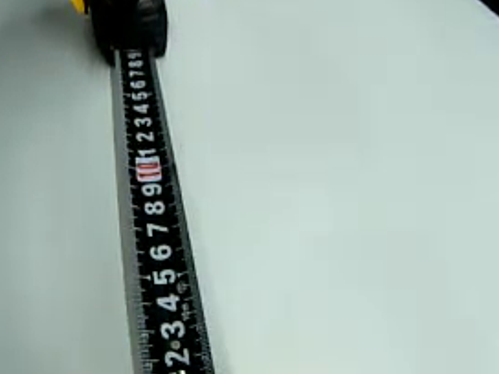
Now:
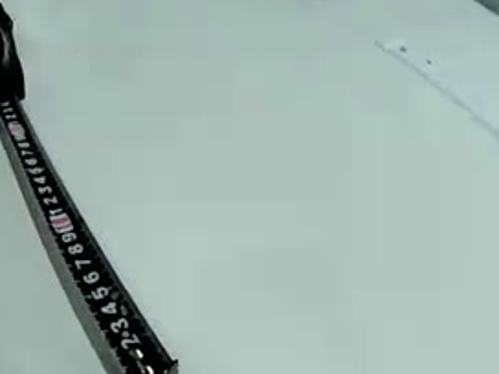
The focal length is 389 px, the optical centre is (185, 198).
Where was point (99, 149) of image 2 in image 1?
[250, 169]
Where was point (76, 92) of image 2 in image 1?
[234, 69]
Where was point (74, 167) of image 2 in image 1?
[206, 187]
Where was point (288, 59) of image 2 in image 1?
out of view
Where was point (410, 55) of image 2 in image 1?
out of view
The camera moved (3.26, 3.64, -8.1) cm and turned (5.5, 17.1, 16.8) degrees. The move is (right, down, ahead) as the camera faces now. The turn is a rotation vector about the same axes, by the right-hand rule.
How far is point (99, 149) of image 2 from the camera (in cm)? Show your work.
Match in image 1: (250, 169)
Lens distortion: small
Corrected for the turn = (250, 169) rotated by (-5.5, -17.1, -16.8) degrees = (129, 206)
Disparity in y = 206 - 149 = 57 px
Pixels from centre = 206 - 198 = 8 px
Depth = (focal length * move down - pixels from centre * move ahead) / disparity = (389 * 3.64 - 8 * (-8.1)) / 57 = (1415.96 - (-64.8)) / 57 = 1480.76 / 57 = 26.0 cm
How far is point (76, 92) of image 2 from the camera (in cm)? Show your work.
Match in image 1: (234, 69)
Lens distortion: too large to triangulate
Estimated depth ~ 29.5 cm
